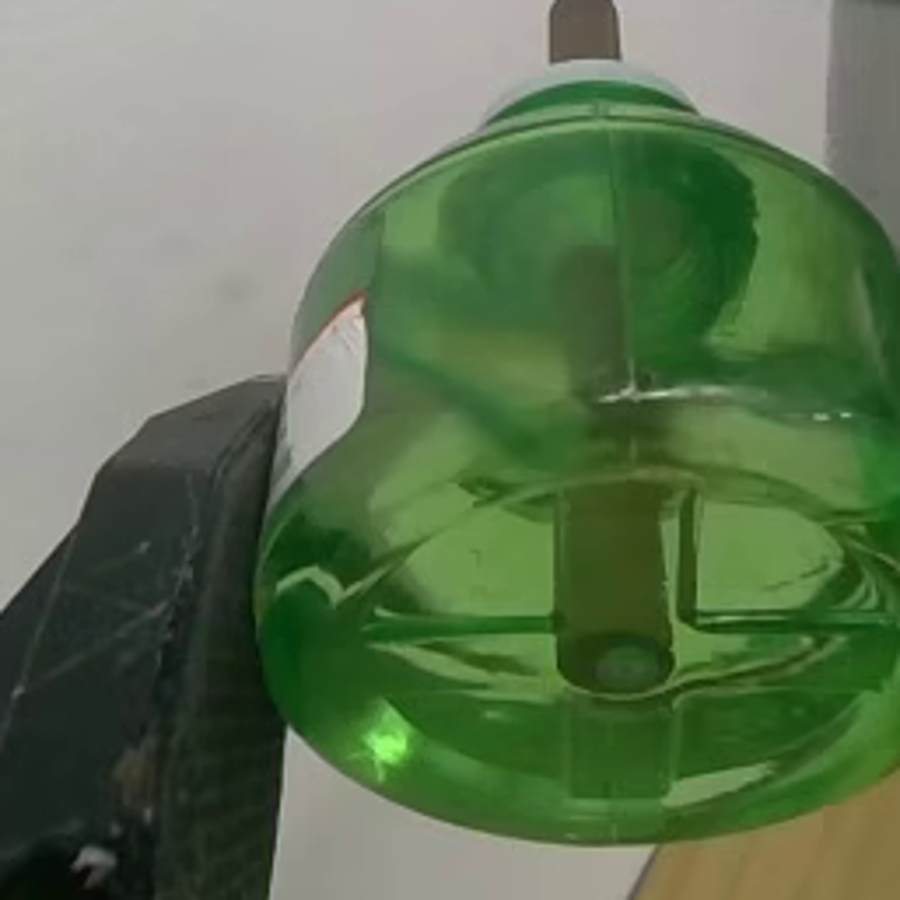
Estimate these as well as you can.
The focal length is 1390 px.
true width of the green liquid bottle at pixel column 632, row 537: 5 cm
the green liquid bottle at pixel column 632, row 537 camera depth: 7 cm
